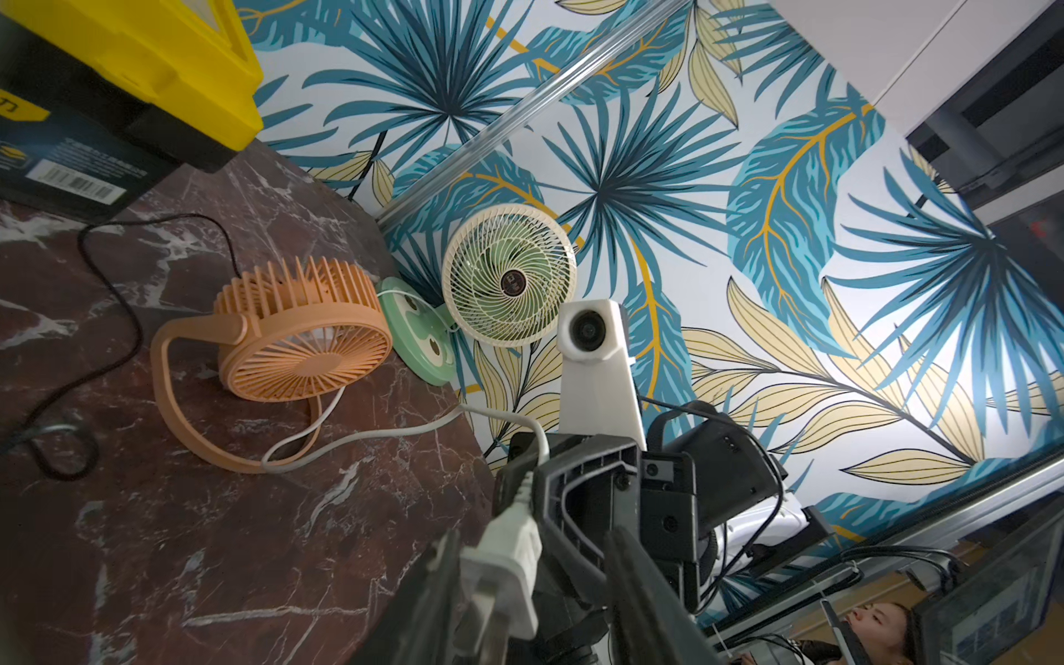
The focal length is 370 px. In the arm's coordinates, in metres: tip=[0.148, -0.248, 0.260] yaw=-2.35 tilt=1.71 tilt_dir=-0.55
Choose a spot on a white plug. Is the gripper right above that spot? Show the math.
White plug: at (507, 566)
Where the gripper would land: (506, 556)
Error right in the image ≈ 0.001 m
Error up in the image ≈ -0.003 m
Image right, in the arm's axes = (cos(yaw), sin(yaw)) = (cos(-2.35), sin(-2.35)) = (-0.703, -0.711)
Image up, in the arm's axes = (-sin(yaw), cos(yaw)) = (0.711, -0.703)
Move = error right × image right + error up × image up = 0.001 × (-0.703, -0.711) + (-0.003) × (0.711, -0.703) = (-0.003, 0.001) m
Goal = tip + move = (0.148, -0.248) + (-0.003, 0.001) = (0.145, -0.247) m
Distance to move = √((-0.003)² + 0.001²) = 0.003 m
Lined up (within 0.02 m)? 0.003 < 0.02, so yes
